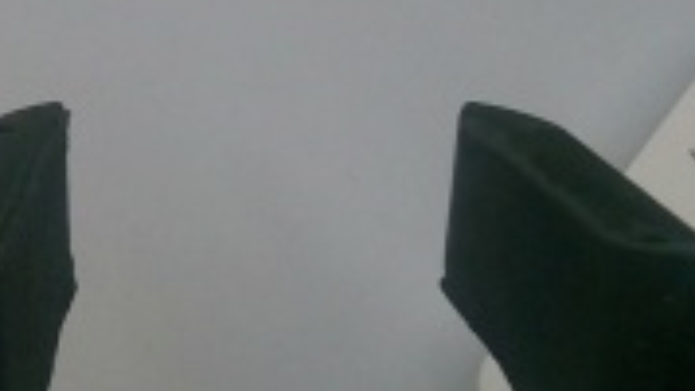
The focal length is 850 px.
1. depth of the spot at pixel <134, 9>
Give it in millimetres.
about 302mm
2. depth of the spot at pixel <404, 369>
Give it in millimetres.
about 244mm
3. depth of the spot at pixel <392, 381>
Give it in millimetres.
about 241mm
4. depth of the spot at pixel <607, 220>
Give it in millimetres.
about 81mm
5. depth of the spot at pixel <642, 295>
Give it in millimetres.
about 78mm
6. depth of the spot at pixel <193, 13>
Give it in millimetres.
about 306mm
